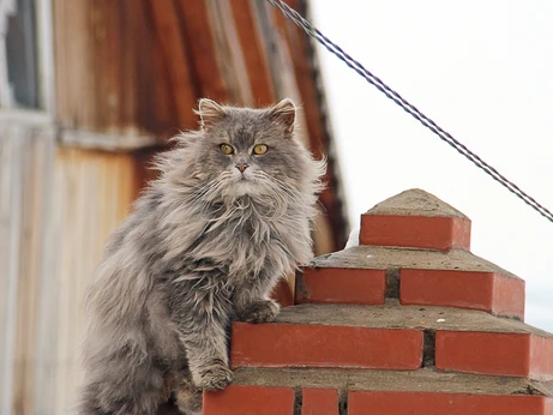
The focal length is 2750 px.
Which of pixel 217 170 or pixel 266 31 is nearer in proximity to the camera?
pixel 217 170

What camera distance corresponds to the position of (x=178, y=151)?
819 cm

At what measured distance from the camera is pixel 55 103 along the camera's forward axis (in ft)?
55.0

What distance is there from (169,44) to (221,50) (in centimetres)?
53

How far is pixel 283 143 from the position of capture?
8.30 metres

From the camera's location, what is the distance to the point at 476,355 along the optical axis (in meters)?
6.60

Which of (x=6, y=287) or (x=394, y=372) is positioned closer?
(x=394, y=372)

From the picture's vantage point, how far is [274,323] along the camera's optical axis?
22.8 ft

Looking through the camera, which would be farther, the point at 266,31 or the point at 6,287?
the point at 266,31

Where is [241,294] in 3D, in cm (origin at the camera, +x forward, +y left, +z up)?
(727, 9, -23)

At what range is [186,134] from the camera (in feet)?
27.4

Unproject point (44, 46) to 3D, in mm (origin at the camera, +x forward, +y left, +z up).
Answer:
(16541, 1393, 971)

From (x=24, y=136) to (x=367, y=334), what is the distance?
9540 millimetres

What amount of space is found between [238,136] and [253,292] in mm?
939

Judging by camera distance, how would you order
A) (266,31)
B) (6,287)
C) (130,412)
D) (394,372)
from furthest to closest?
(266,31) → (6,287) → (130,412) → (394,372)

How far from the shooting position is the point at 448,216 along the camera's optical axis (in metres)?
7.18

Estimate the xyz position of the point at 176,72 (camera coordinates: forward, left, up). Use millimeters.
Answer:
(18598, 673, 912)

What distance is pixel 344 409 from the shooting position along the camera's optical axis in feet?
21.3

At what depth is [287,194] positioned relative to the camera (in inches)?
314

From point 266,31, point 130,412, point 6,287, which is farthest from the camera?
point 266,31

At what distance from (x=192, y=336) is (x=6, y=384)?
840 cm

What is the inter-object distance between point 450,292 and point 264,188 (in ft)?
3.31

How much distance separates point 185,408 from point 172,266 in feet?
1.38
